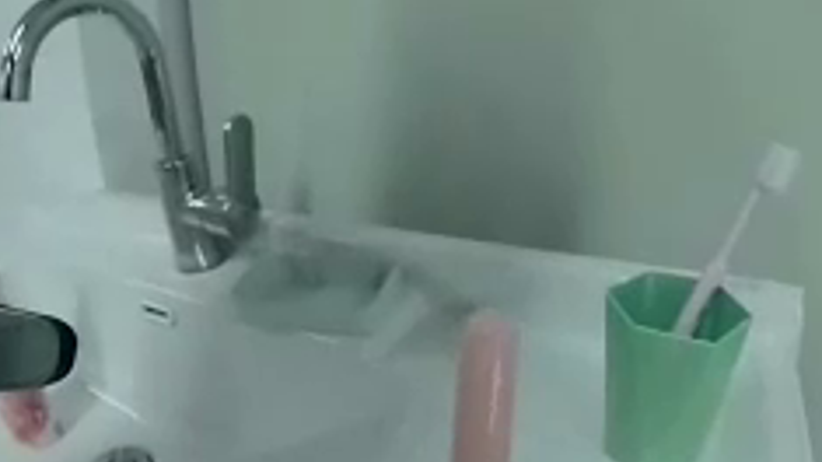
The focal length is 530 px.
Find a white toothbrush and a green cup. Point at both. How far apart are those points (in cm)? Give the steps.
White toothbrush: at (774, 169), depth ~ 23.9 cm
Green cup: at (666, 386), depth ~ 23.4 cm
Difference across the image ~ 12.0 cm
Depth difference = 23.9 - 23.4 = 0.5 cm
Distance = sqrt(difference across the image**2 + depth difference**2) = sqrt(12.0**2 + 0.5**2) = 12.0 cm
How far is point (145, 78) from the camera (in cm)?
39.4
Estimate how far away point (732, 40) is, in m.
0.401
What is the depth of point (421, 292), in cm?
41.0
